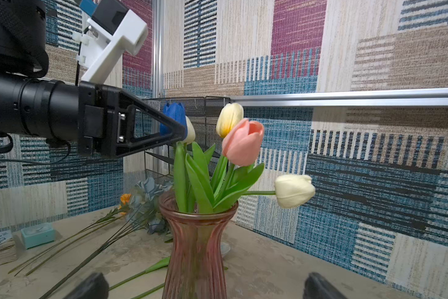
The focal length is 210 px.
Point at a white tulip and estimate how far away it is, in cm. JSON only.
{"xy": [293, 187], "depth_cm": 22.5}
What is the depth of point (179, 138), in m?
0.237
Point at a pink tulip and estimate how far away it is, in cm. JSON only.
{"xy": [242, 142], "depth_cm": 17.5}
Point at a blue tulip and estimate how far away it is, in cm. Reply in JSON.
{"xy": [176, 111], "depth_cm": 27.4}
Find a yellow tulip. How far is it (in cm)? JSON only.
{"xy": [231, 112], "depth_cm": 26.2}
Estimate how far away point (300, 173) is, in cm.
59.6
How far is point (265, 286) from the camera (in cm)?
43.4
